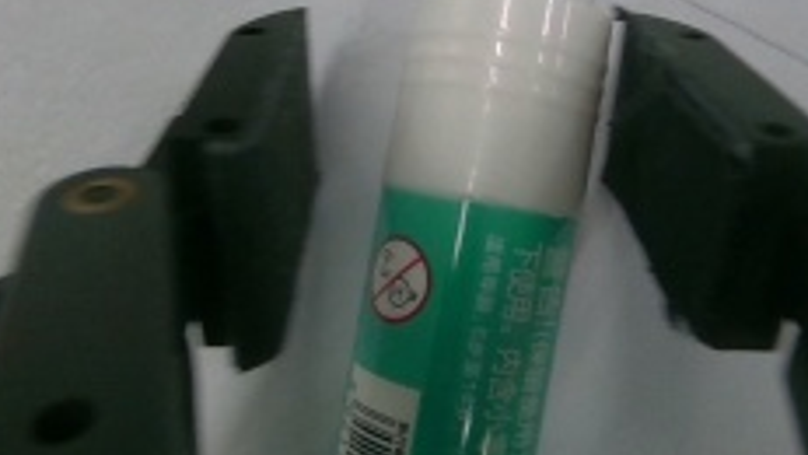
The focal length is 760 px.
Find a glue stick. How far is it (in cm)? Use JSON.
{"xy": [508, 50], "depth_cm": 9.0}
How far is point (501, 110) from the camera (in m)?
0.089
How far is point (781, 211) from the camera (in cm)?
7.6
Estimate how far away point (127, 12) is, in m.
0.116
